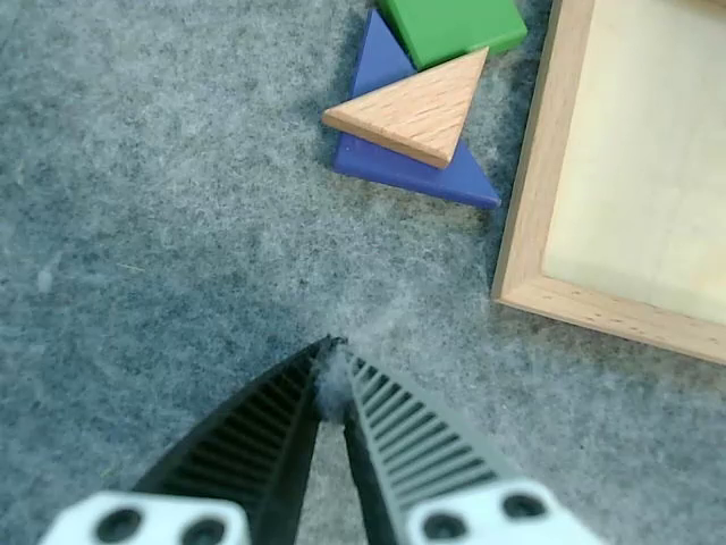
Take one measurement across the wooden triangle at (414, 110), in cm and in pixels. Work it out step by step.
Real size ≈ 2.4 cm
Opposite edges: (402, 79), (436, 166)
Size in pixels = √((436 − 402)² + (166 − 79)²) = 93 px
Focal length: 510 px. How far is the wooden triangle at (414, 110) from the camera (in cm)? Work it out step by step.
Depth = focal length × real size ÷ size in pixels = 510 × 2.4 ÷ 93 = 13.2 cm
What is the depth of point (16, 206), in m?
0.137
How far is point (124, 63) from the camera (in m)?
0.145
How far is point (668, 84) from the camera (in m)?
0.157
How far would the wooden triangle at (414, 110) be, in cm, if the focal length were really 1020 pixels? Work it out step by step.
Depth = focal length × real size ÷ size in pixels = 1020 × 2.4 ÷ 93 = 26.3 cm
